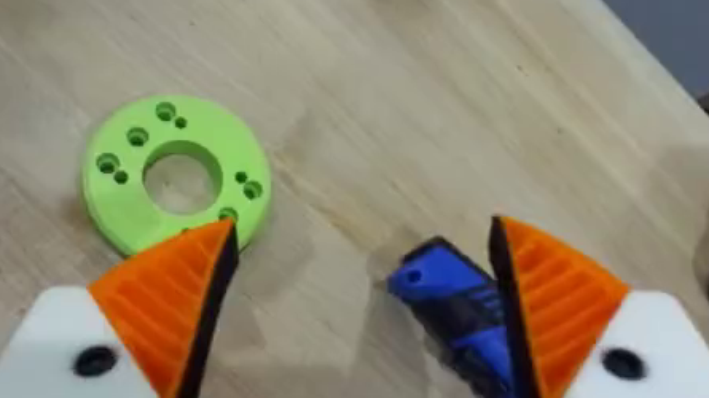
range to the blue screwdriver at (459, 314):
31.1 cm
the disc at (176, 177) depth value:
29.7 cm
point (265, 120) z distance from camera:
32.9 cm
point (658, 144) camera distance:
46.6 cm
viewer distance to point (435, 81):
38.8 cm
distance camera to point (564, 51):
44.8 cm
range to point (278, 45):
34.5 cm
